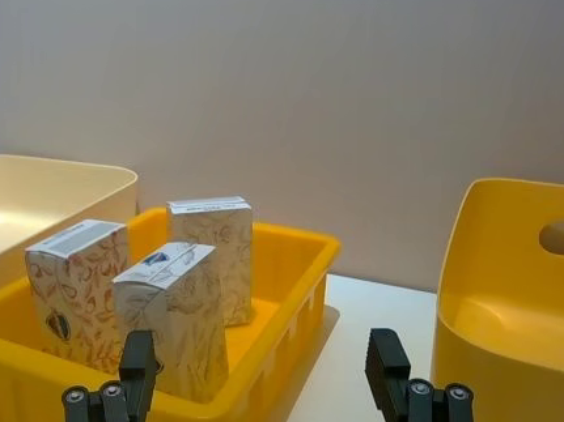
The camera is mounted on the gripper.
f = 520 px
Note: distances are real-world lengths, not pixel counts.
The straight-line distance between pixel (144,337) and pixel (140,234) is 296 millimeters.
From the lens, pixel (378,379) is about 158 millimeters away.
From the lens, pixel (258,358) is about 260 millimeters away.
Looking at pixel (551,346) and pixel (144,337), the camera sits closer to pixel (144,337).
